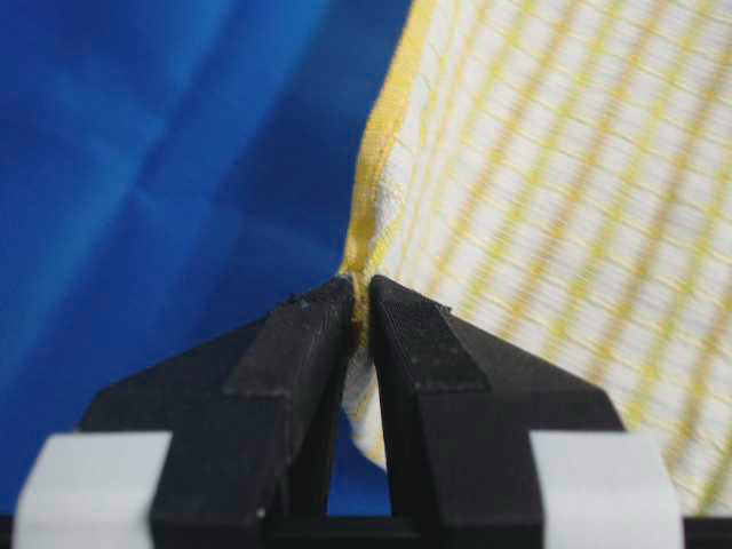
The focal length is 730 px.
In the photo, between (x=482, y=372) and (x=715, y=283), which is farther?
(x=715, y=283)

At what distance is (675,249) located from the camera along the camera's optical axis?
211 mm

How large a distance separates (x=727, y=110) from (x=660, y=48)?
1.17 inches

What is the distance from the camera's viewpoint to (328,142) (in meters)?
0.227

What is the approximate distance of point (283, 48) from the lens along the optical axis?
0.237 metres

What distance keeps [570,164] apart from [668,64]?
51 mm

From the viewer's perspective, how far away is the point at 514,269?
0.679 ft

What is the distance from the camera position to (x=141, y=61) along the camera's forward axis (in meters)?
0.236

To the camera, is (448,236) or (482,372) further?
(448,236)

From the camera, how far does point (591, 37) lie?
9.32 inches

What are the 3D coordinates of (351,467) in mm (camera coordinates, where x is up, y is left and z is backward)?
(-54, 0, -198)

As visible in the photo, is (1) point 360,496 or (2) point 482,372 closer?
(2) point 482,372

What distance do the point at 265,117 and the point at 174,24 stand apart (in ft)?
0.154

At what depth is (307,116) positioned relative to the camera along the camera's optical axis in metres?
0.230

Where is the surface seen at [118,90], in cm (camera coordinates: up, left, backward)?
(5.7, 7.5, -23.3)

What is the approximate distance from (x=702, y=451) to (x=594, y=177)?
8.3cm

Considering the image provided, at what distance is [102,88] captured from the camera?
0.233 meters

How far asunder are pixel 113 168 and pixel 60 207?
0.065 feet

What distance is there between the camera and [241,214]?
220mm

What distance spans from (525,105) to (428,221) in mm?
54

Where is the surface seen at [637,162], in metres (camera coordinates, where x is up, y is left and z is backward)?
(0.033, -0.087, -0.221)
